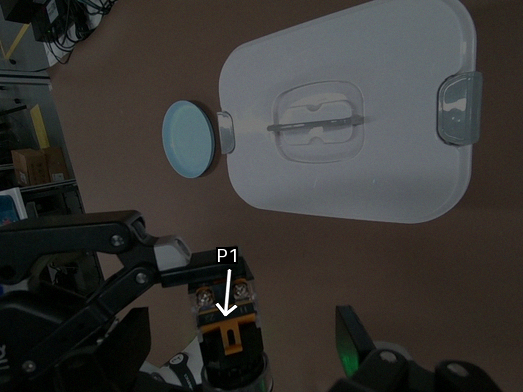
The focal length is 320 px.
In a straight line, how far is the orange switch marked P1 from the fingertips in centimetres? 3.3 centimeters
